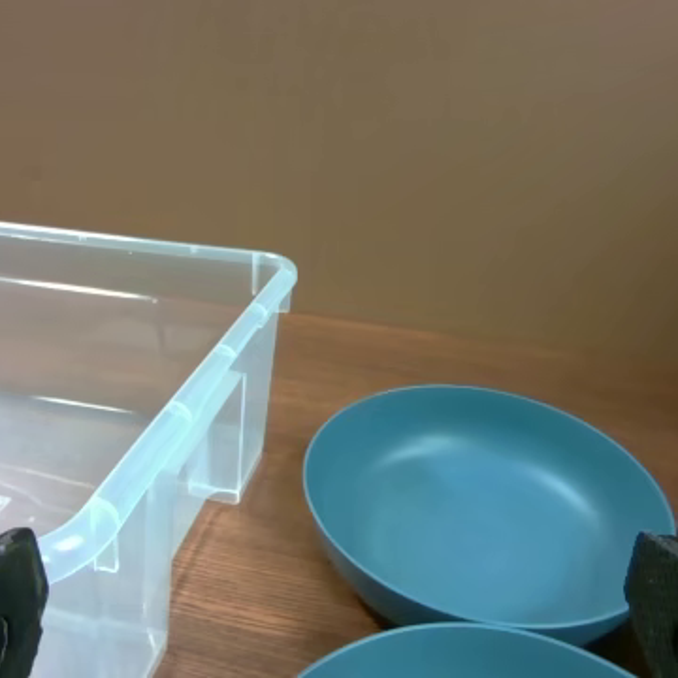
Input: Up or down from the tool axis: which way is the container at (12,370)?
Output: In the gripper's frame, the vertical direction toward the container at (12,370) is down.
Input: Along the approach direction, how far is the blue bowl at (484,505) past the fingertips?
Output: In the pointing direction, the distance still to close between the jaws and the blue bowl at (484,505) is 9.5 inches.
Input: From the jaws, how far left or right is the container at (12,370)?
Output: The horizontal offset in the image from the tool tip to the container at (12,370) is 10.2 inches to the left.
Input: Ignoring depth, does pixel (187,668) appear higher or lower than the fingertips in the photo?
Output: Pixel (187,668) is lower in the photo.
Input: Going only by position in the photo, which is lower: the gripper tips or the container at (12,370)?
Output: The gripper tips are lower in the photo.
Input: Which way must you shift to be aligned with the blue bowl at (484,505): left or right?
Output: With respect to the fingers, the blue bowl at (484,505) is located on the right.
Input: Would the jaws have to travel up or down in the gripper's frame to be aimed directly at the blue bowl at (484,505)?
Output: In gripper coordinates, the vertical direction toward the blue bowl at (484,505) is down.
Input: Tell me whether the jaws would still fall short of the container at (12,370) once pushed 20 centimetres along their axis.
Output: Yes.
